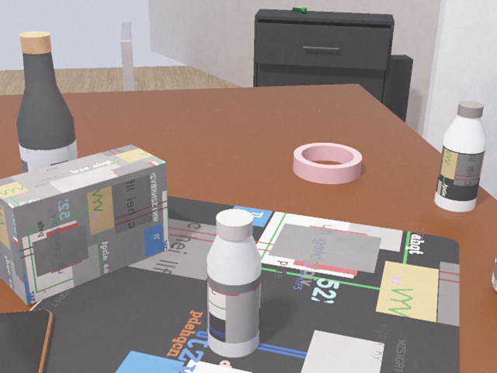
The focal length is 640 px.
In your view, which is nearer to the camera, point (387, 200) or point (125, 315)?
point (125, 315)

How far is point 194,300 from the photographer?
631mm

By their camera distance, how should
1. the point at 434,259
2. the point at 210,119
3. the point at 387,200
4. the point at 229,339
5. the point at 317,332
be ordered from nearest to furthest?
the point at 229,339 < the point at 317,332 < the point at 434,259 < the point at 387,200 < the point at 210,119

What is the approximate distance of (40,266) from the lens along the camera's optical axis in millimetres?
613

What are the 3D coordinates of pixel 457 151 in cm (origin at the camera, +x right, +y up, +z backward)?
(25.8, 4.3, -79.2)

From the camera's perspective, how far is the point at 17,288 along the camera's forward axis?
0.627 meters

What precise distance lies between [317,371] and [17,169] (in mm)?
572

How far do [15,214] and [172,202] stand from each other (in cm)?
27.4

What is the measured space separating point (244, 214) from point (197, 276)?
6.52 inches

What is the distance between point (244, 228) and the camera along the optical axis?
51.4 centimetres

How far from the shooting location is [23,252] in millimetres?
596

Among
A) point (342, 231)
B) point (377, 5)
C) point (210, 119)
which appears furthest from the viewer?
point (377, 5)

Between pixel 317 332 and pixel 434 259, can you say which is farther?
pixel 434 259

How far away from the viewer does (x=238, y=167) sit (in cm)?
94.1

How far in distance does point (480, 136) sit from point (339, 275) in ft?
0.873

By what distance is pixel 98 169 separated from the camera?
653mm

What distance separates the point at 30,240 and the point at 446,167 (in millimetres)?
506

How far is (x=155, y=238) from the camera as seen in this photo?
70.0cm

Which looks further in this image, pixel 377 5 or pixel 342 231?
pixel 377 5

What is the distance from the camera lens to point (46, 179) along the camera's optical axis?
630 millimetres

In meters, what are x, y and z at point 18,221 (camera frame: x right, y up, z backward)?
(-0.209, -0.031, -0.582)

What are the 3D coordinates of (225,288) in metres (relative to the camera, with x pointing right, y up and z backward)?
(-0.019, -0.084, -0.527)

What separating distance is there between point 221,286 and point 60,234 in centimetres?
18.6
